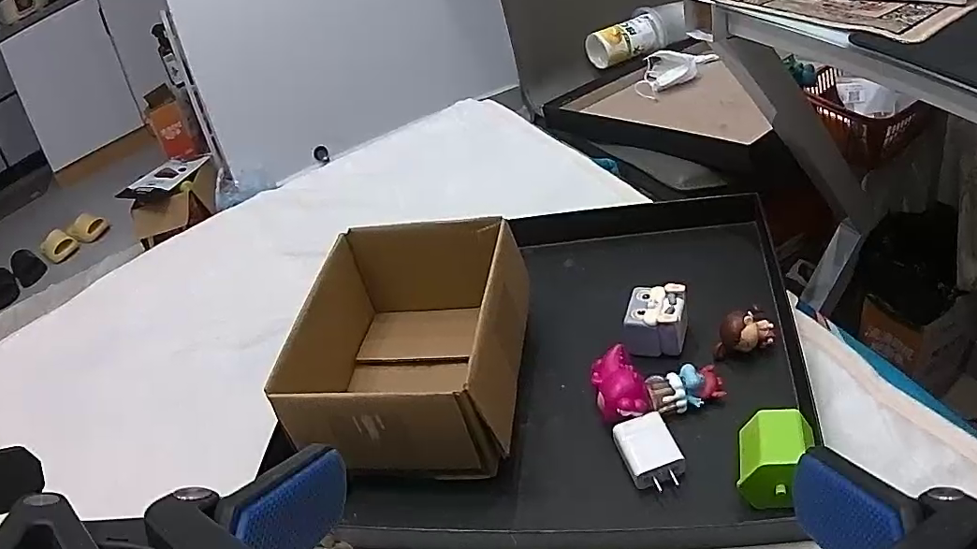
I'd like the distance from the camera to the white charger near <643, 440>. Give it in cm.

approx. 46.6 centimetres

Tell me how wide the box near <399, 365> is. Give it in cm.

approx. 17.6 centimetres

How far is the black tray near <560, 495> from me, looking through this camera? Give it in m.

approx. 0.464 metres

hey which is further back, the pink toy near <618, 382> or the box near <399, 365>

the box

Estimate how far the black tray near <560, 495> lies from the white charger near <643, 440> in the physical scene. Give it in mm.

approx. 68 millimetres

